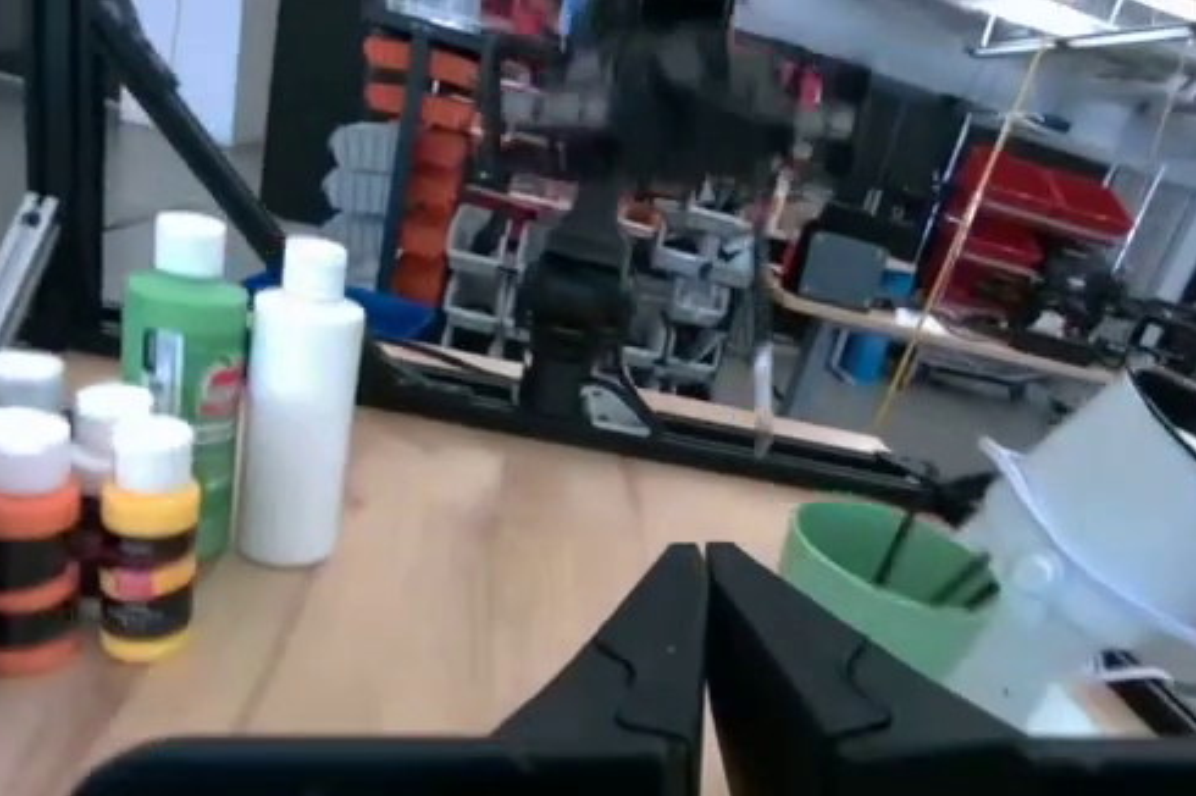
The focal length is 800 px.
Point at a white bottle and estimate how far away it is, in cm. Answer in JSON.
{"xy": [306, 350], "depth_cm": 36.2}
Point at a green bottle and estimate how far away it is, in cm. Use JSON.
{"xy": [186, 308], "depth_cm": 33.7}
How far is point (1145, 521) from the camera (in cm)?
33.7
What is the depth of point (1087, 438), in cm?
36.4
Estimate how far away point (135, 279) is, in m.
0.34
